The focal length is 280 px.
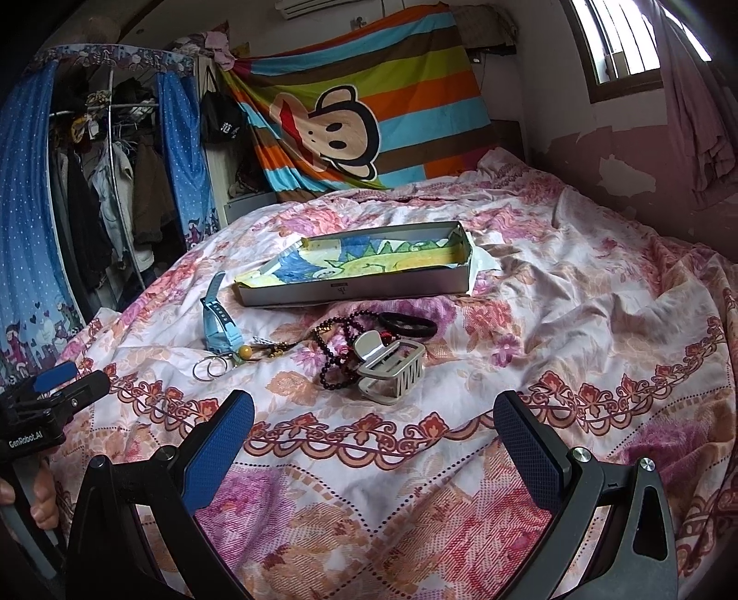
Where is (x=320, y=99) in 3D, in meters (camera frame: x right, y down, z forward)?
(-0.307, -1.304, 1.372)

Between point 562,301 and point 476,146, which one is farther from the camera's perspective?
point 476,146

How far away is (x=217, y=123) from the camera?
1.15 m

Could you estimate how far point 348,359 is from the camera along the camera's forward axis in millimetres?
279

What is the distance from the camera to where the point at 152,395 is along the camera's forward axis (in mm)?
225

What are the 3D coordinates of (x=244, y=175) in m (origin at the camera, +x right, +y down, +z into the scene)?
(-0.788, -0.851, 1.496)

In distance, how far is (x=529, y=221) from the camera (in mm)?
691

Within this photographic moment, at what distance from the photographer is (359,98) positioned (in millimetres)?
1386

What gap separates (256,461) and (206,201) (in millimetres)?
1487

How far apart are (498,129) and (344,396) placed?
1.93m

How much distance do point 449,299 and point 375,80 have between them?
1.75 metres

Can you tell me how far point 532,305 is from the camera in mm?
301

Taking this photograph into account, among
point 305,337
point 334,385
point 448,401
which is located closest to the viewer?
point 448,401

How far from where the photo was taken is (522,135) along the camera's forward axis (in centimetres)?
145.4

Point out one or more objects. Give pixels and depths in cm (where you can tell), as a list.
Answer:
- yellow bead (246, 352): 32.1 cm
- crayon-coloured drawing (365, 261): 49.7 cm
- black elastic hair tie (408, 323)
- light blue watch (219, 323): 32.2 cm

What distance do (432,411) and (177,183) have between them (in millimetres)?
1451

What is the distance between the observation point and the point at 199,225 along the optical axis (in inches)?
46.98

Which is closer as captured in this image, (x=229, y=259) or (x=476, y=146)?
(x=229, y=259)
